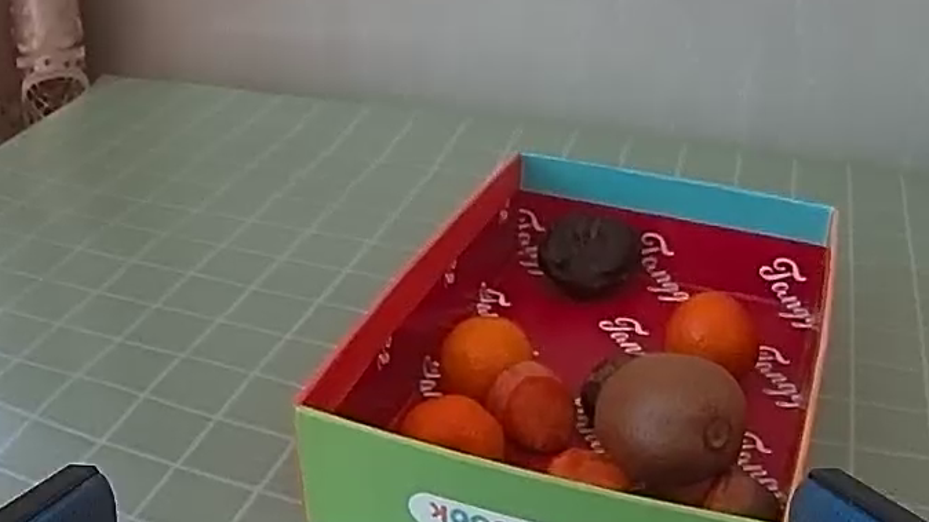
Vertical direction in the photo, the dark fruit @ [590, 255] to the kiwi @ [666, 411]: down.
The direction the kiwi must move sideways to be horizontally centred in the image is left.
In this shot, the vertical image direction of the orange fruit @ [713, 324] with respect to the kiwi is up.
